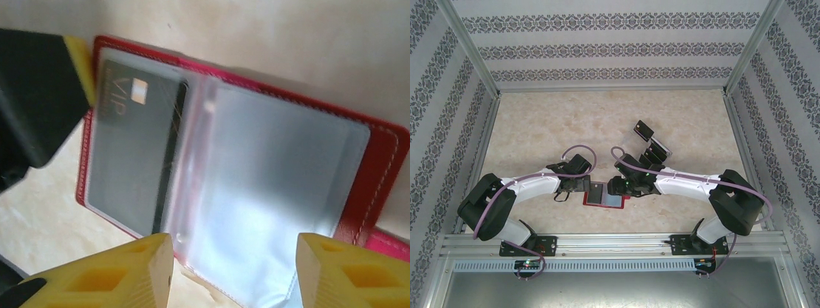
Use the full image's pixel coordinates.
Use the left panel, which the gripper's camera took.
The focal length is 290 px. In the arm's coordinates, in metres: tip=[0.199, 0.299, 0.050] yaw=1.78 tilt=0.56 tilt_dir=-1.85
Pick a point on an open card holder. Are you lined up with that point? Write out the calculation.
Open card holder: at (384, 151)
Spot straight below the gripper: (277, 201)
Offset right in the image ~ 0.040 m
Offset up in the image ~ 0.027 m
Image right, in the arm's axes = (cos(yaw), sin(yaw)) = (cos(1.78), sin(1.78)) = (-0.208, 0.978)
Image up, in the arm's axes = (-sin(yaw), cos(yaw)) = (-0.978, -0.208)
Move = offset right * image right + offset up * image up = 0.040 * (-0.208, 0.978) + 0.027 * (-0.978, -0.208) = (-0.035, 0.034) m
New position = tip + move = (0.199, 0.299) + (-0.035, 0.034) = (0.164, 0.333) m
Length of the move = sqrt((-0.035)**2 + 0.034**2) = 0.049 m
Lined up (within 0.02 m)? 0.049 >= 0.02, so no
